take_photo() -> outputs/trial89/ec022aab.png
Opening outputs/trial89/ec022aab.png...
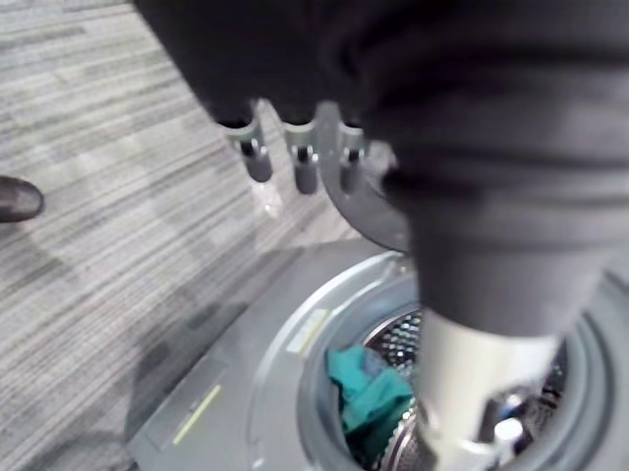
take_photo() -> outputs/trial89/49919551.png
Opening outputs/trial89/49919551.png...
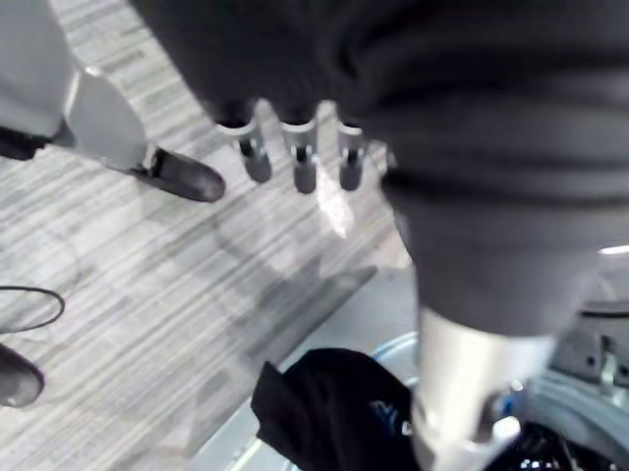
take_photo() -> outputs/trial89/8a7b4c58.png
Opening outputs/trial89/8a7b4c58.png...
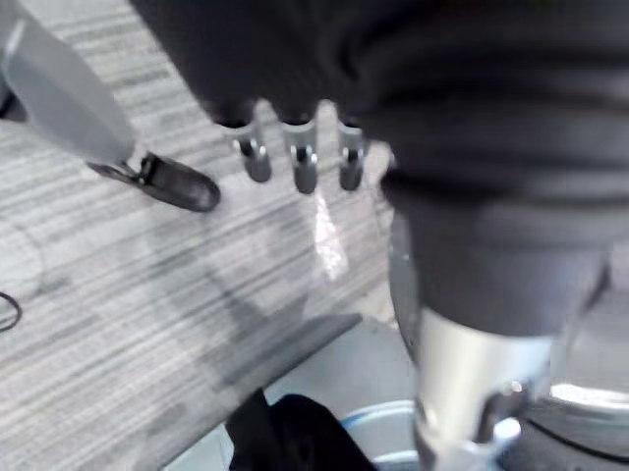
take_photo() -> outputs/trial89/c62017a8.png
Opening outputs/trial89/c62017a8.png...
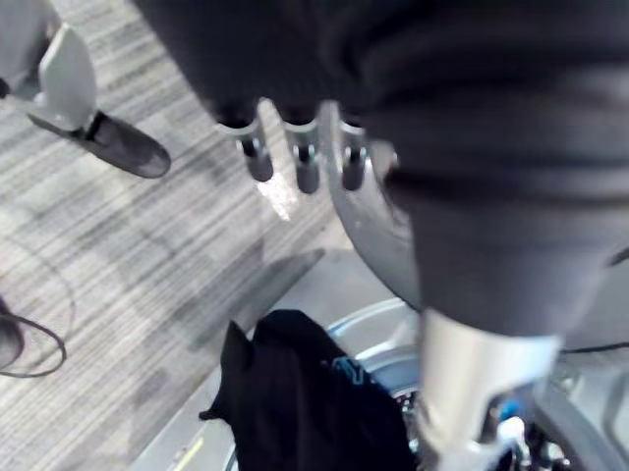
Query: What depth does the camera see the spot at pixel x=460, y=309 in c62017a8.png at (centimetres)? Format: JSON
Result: {"estimate_cm": 5.8}
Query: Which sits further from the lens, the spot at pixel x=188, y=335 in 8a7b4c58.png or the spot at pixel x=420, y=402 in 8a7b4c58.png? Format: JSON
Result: {"estimate": "spot at pixel x=188, y=335 in 8a7b4c58.png"}
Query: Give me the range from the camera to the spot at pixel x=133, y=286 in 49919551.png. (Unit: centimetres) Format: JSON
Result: {"estimate_cm": 49.9}
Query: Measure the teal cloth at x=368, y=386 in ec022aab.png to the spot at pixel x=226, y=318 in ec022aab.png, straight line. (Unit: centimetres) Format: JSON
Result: {"estimate_cm": 36.5}
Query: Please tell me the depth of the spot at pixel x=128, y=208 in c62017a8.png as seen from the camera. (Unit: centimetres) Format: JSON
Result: {"estimate_cm": 48.6}
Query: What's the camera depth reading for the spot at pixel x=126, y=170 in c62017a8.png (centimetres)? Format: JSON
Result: {"estimate_cm": 47.4}
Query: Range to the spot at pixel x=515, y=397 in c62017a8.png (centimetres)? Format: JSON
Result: {"estimate_cm": 6.2}
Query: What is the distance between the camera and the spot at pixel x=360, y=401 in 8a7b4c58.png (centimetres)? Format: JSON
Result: {"estimate_cm": 47.7}
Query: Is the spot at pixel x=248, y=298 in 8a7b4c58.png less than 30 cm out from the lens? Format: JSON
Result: {"estimate": false}
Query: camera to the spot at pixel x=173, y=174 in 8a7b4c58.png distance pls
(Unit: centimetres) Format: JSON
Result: {"estimate_cm": 46.1}
